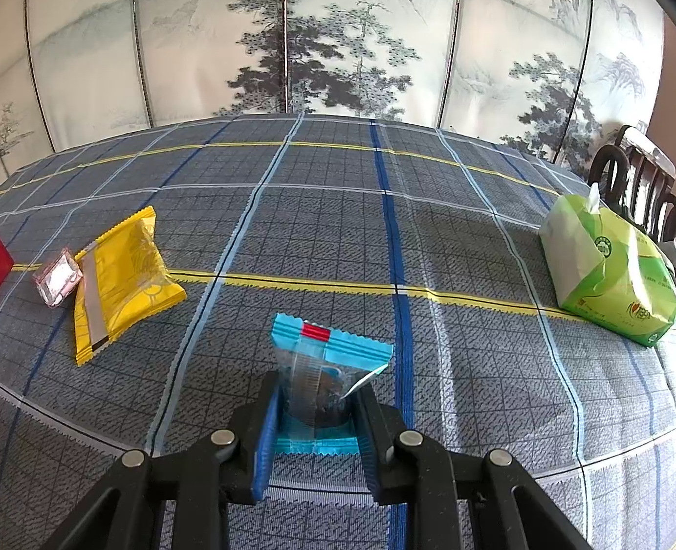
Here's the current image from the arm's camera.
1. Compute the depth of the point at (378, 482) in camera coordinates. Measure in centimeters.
Around 6.2 centimeters.
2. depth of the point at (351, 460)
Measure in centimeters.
Estimated at 10.1 centimeters.
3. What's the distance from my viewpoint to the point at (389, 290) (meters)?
About 0.166 meters from the camera.
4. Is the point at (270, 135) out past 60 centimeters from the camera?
no
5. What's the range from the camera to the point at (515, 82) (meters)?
It's roughly 0.702 meters from the lens.
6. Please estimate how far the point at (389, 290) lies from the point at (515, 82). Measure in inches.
Close to 39.6 inches.
